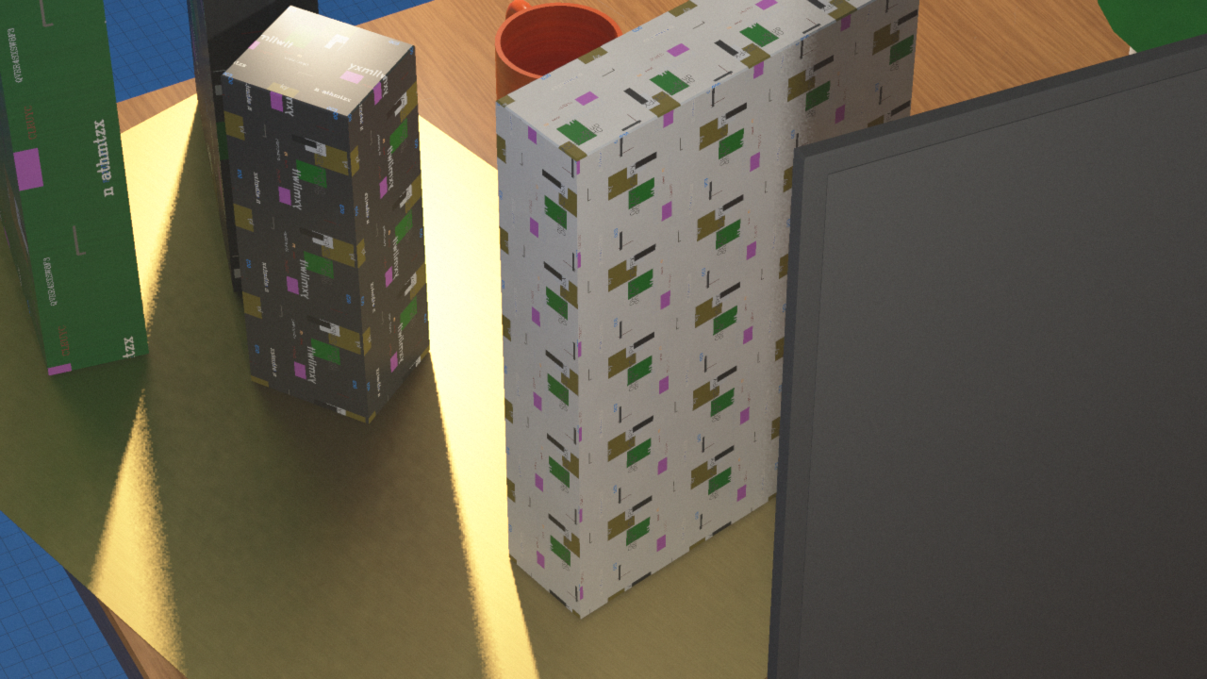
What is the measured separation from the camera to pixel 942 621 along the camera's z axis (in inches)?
50.00

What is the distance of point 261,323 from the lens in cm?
167.9

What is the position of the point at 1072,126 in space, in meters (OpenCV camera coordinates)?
(0.163, -0.074, 1.118)

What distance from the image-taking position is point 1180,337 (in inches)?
47.90

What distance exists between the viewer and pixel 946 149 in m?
1.099

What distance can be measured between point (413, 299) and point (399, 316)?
15mm

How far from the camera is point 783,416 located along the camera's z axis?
1.163m

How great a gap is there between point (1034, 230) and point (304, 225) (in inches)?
22.02

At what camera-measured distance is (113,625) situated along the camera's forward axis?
158.7 cm

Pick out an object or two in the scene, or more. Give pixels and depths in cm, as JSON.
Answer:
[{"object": "box", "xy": [665, 272], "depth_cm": 147.8}]

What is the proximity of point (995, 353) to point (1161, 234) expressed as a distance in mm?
74

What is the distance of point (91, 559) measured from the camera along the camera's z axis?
5.305 ft

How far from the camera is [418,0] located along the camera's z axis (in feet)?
10.324

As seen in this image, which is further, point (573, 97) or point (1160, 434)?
point (573, 97)

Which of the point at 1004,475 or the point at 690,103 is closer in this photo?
the point at 1004,475

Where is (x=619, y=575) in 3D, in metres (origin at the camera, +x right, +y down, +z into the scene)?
(0.008, 0.116, 1.588)

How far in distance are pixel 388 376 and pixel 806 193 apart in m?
0.635

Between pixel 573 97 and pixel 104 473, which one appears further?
pixel 104 473
